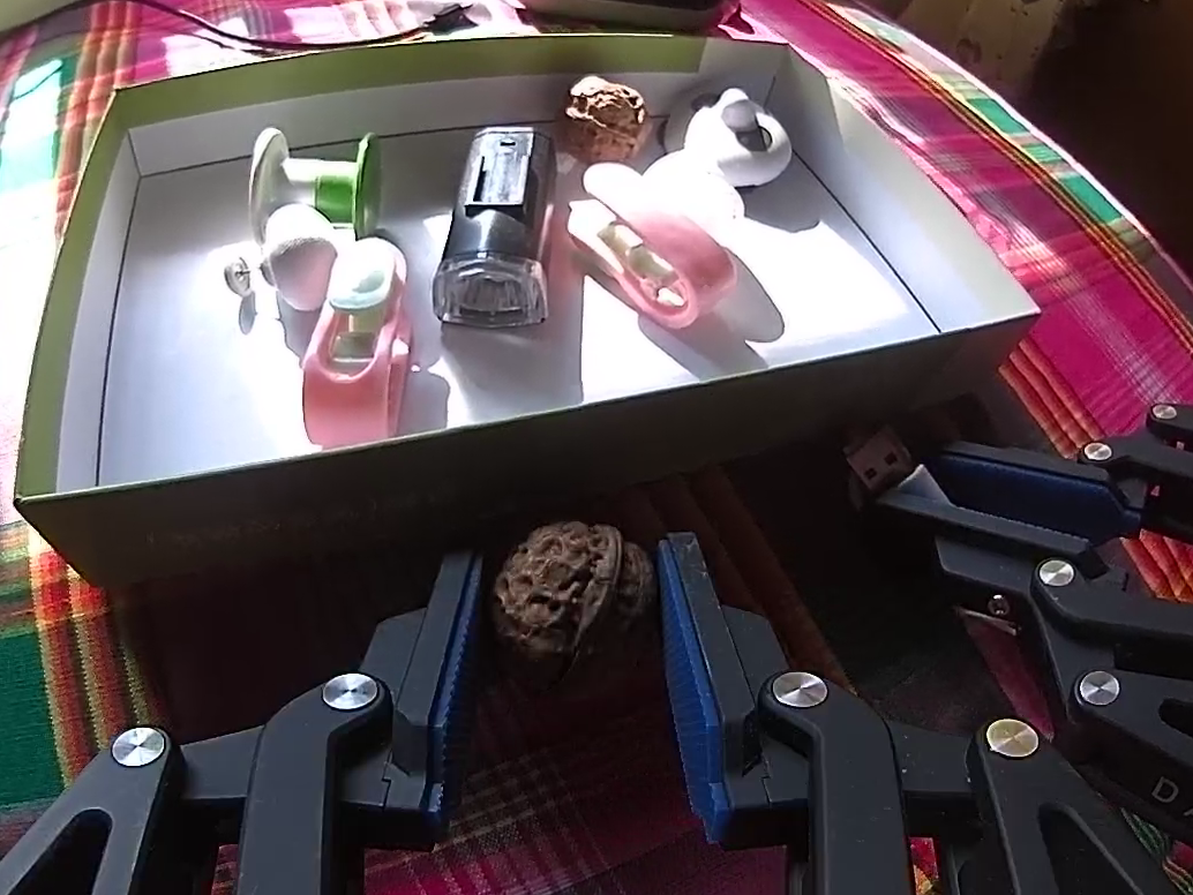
(1) Someone wants to drag the walnut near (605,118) to the box near (169,456). Do they drag it right or left in the picture?
Solution: left
(2) Hey, quick question: would the walnut be too wide for the gripper if the fingers open to 6 cm?
Solution: no
(3) To place the cloth near (554,862) at the box near (169,456), which direction across the image would it travel, left or right?
Solution: left
(4) Does the box near (169,456) need to move down or up in the image so that it reaches the cloth near (554,862)?
Solution: down
(5) Considering only the image's vertical axis, to reach the walnut, which way does the cloth near (554,862) need to move?
Solution: up
